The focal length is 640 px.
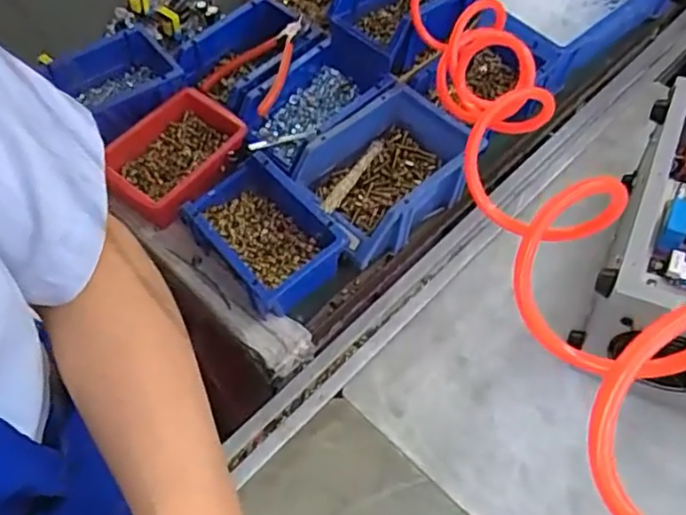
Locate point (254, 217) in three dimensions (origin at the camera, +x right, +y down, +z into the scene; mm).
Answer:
(-92, -42, 655)

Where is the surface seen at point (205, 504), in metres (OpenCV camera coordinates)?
(-0.066, 0.118, 0.300)

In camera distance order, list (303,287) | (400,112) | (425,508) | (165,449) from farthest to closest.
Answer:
(400,112), (303,287), (425,508), (165,449)

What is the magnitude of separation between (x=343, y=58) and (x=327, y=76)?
0.106 ft

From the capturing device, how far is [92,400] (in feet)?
1.054

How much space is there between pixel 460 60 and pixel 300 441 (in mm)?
373

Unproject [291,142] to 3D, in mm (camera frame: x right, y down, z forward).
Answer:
(-58, -129, 712)

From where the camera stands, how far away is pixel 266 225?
649mm

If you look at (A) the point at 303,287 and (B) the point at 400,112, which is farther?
(B) the point at 400,112

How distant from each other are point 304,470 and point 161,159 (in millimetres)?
362

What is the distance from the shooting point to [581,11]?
0.861 m

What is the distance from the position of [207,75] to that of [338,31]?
6.51 inches

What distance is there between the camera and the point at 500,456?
597 mm

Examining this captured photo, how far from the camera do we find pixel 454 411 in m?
0.617

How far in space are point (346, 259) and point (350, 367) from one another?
10.7 centimetres

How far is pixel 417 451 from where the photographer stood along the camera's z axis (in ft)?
1.956

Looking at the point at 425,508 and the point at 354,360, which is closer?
the point at 425,508

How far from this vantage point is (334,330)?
65.7 cm

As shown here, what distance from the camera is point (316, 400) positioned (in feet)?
2.009

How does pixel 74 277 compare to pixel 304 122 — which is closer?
pixel 74 277

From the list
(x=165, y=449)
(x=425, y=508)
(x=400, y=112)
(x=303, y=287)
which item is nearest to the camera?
(x=165, y=449)

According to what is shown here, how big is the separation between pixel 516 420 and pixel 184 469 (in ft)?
1.307

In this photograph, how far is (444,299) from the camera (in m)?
0.684
